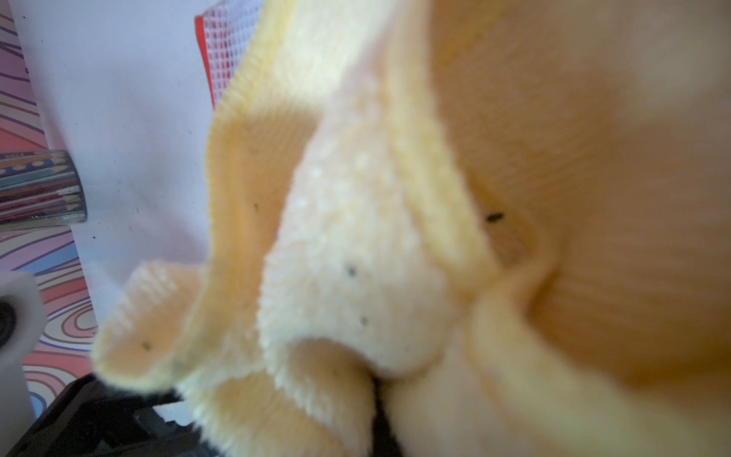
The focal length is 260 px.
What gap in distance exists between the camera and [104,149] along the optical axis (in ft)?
0.756

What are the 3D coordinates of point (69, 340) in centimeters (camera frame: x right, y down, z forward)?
(-52.9, 19.3, 47.1)

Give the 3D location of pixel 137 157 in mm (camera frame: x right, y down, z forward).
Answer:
(-163, -49, 191)

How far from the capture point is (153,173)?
18.1 centimetres

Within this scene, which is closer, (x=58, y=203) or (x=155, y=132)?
(x=155, y=132)

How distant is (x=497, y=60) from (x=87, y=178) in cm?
39.8

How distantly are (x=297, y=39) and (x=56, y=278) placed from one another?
2.149 ft

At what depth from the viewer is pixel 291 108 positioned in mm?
69

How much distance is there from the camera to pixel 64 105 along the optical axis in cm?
27.5

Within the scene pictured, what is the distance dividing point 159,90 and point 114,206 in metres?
0.161

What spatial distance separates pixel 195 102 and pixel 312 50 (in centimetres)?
10.2

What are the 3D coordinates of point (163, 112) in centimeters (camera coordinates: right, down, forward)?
(-11.6, -6.6, 15.5)

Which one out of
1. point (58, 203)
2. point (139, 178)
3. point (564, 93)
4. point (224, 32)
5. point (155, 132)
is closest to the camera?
point (564, 93)

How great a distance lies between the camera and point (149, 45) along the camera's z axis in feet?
0.488

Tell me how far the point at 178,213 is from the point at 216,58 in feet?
0.326

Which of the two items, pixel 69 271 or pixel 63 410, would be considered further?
pixel 69 271

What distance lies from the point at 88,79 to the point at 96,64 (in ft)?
0.091

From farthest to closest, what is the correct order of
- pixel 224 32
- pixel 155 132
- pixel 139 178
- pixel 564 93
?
pixel 139 178 > pixel 155 132 > pixel 224 32 > pixel 564 93

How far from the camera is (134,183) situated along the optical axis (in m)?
0.206

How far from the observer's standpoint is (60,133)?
12.23 inches

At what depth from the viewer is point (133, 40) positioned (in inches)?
6.22

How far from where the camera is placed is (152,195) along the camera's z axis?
0.189 metres

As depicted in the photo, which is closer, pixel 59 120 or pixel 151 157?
pixel 151 157
